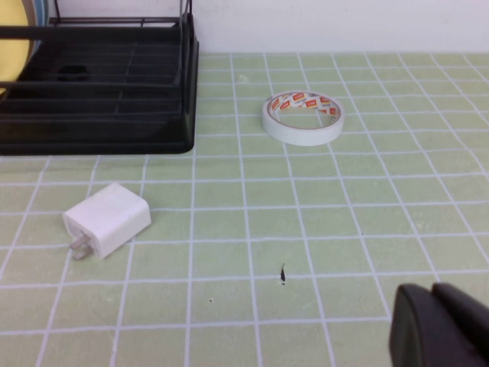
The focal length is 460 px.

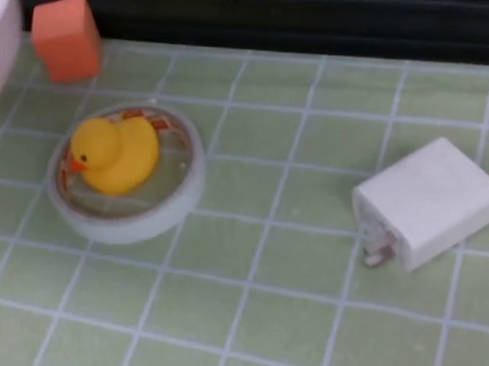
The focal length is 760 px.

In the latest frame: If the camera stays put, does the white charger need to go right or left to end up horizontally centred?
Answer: left
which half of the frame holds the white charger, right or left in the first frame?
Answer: left
